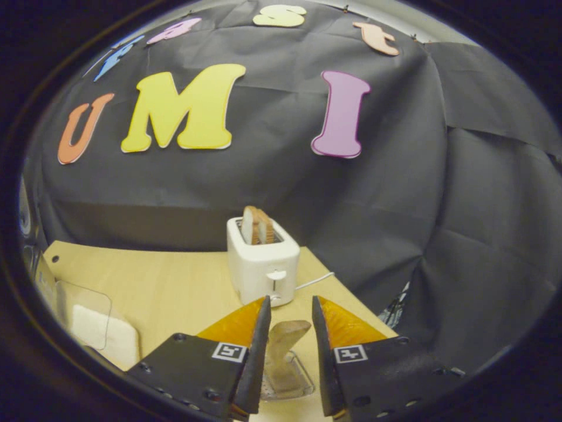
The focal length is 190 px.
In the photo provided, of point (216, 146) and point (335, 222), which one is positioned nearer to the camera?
point (216, 146)

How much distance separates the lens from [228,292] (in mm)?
396

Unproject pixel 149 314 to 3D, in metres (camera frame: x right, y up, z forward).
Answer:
(-0.278, -0.229, 0.267)

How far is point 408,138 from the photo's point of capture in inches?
19.87

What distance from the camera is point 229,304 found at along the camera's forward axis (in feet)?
1.164

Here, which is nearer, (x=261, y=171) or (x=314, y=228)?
(x=261, y=171)

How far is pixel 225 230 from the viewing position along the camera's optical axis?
1.767ft

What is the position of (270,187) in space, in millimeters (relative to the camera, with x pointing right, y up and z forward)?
(-27, 72, 516)

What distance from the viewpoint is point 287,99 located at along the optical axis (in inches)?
17.11

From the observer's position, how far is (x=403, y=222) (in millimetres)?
575

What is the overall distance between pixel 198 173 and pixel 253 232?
24.5 cm

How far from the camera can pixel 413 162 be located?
524 millimetres

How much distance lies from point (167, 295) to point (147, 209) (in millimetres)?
289

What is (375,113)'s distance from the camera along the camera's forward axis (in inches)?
18.68

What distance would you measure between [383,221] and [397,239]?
0.329ft

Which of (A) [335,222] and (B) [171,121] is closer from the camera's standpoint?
(B) [171,121]

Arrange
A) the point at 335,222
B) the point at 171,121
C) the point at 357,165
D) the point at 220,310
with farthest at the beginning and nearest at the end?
the point at 335,222, the point at 357,165, the point at 171,121, the point at 220,310

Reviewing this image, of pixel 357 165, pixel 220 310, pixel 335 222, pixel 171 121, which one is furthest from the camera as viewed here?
pixel 335 222

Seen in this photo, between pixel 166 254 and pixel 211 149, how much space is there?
1.260 ft

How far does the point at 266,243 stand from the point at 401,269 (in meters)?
0.556

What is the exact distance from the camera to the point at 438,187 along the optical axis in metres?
0.526

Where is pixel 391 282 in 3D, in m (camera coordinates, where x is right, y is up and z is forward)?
(0.429, -0.303, 0.606)

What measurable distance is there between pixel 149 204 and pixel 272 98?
0.473m
